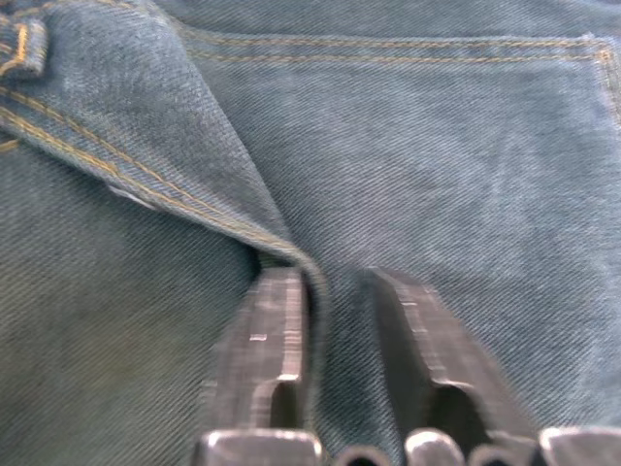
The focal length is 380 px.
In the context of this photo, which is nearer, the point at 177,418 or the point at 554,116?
the point at 177,418

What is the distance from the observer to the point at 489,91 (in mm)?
131

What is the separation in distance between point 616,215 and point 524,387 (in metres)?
0.06

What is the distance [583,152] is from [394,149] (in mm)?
67

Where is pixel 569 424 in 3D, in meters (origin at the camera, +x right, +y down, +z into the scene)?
(0.064, 0.046, 0.093)

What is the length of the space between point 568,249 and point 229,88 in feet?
0.37

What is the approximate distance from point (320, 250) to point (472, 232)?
4.7 centimetres

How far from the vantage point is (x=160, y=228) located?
0.323 feet

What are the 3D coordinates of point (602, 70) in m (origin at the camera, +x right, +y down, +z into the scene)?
(0.106, -0.060, 0.136)

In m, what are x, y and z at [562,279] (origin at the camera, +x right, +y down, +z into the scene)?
(0.073, 0.012, 0.109)

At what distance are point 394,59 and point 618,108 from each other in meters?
0.07

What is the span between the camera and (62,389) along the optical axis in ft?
0.30

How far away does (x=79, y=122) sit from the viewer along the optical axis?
0.09 m

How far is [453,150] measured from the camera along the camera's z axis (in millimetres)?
121

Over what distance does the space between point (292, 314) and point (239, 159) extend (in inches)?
1.90

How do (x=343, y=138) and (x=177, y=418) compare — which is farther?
(x=343, y=138)

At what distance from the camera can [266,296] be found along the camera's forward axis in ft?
0.25

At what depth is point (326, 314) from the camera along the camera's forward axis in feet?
0.31

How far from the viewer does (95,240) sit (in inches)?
3.74

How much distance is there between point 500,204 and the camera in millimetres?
118
